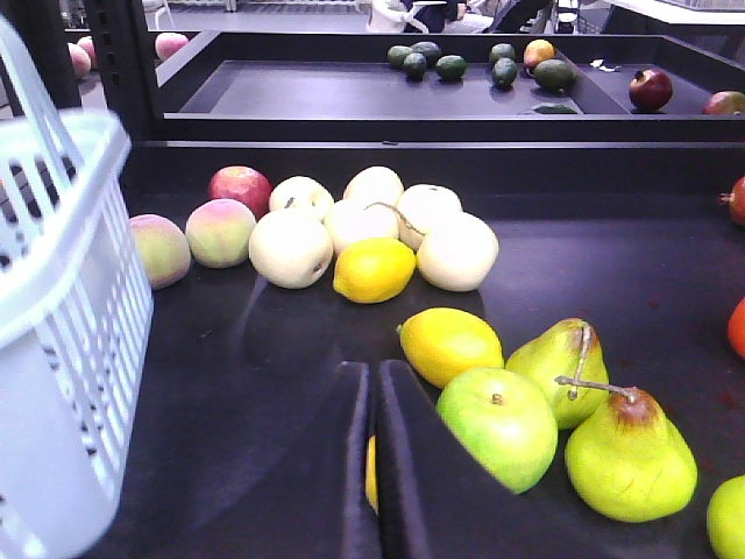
- object width the lemon seen at 374,268 (inches): 3.2
- camera proximity the green apple seen at 725,512 vs the basket seen at 76,328: basket
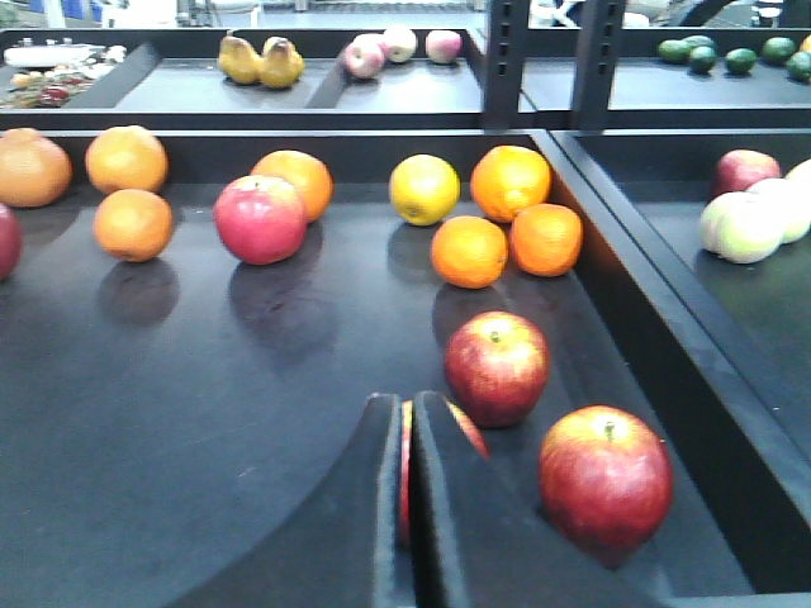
- camera proximity the lemon seen at 423,184 vs the apple seen at 603,465: apple
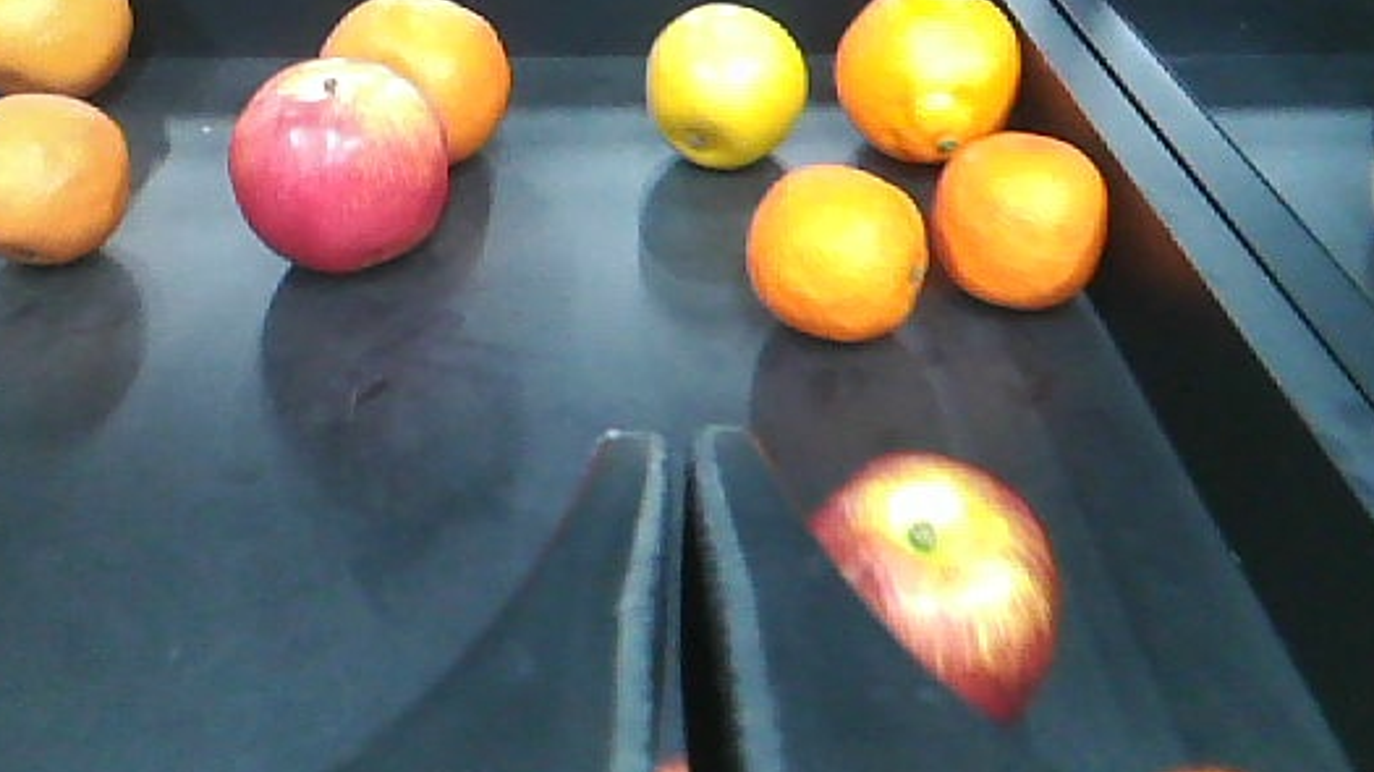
- camera proximity the apple seen at 336,153 vs the lemon seen at 723,64: apple
